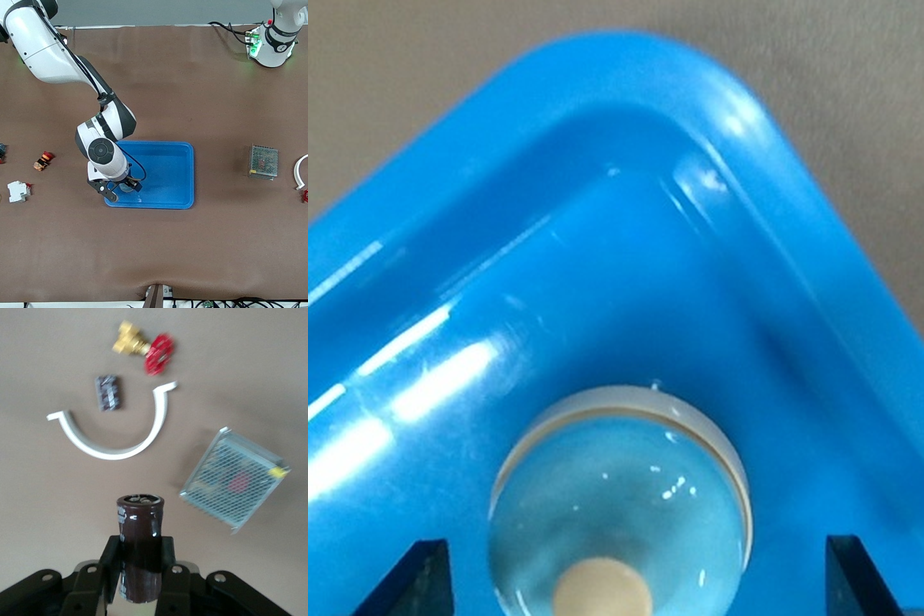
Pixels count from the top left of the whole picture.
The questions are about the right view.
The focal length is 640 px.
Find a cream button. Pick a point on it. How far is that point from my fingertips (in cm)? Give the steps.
Where the fingertips would meet: at (637, 549), depth ≈ 16.4 cm
Cream button: at (603, 607), depth ≈ 12.5 cm
Ahead = object depth - fingertip depth = 12.5 - 16.4 = -3.9 cm
Right of the fingertips ≈ -0.4 cm
Down from the fingertips ≈ -0.3 cm
Straight-line distance = √(ahead² + right² + down²) = √((-3.9)² + (-0.4)² + (-0.3)²) = 3.9 cm
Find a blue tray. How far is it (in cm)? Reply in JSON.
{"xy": [396, 350], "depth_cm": 16.0}
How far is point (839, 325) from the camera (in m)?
0.13
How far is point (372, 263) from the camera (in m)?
0.13
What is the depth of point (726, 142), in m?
0.12
